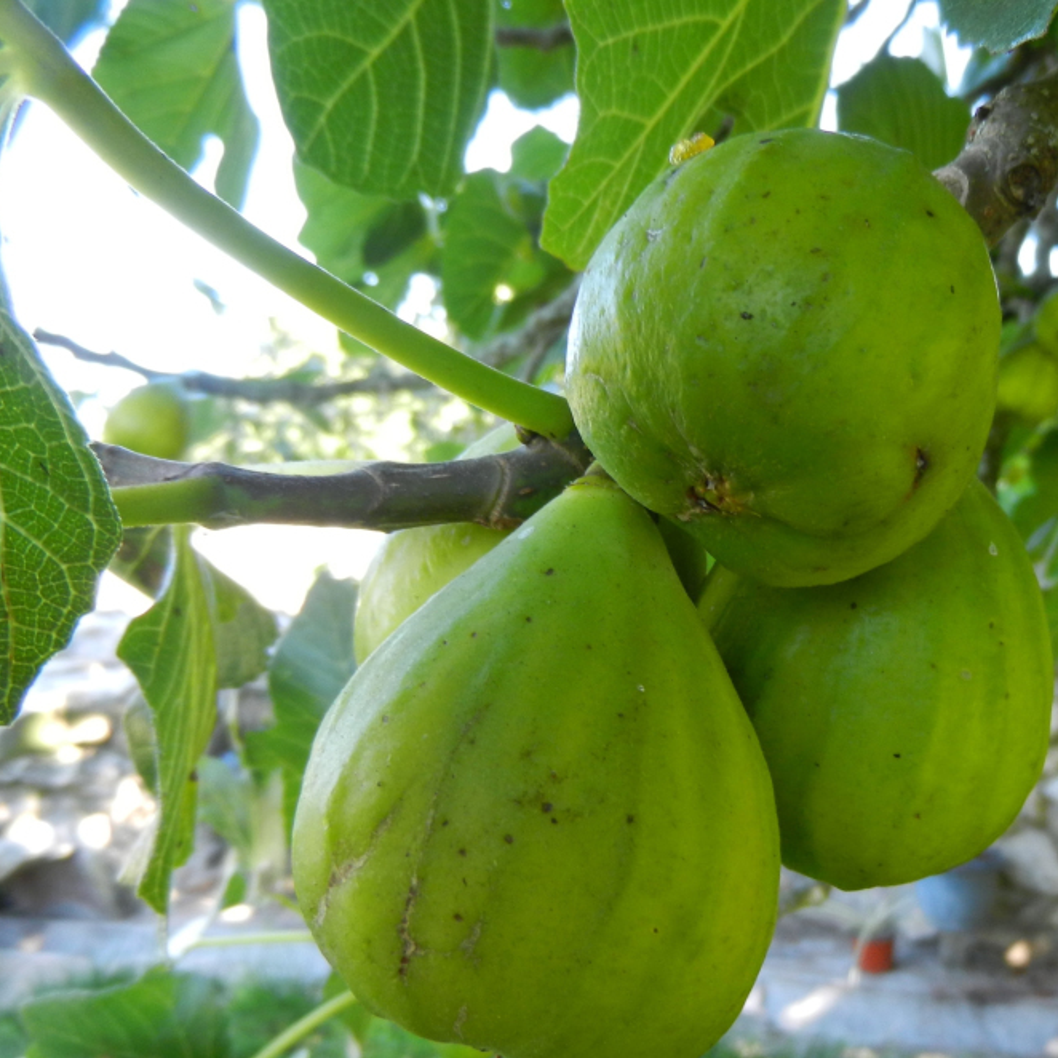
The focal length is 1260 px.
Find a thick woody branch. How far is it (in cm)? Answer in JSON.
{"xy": [342, 488], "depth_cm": 14.5}
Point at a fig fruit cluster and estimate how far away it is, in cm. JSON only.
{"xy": [680, 688], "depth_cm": 13.9}
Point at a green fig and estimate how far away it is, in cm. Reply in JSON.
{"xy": [548, 811], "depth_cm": 12.9}
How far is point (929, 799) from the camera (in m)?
0.15
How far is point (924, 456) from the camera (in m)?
0.13
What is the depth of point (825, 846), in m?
0.15
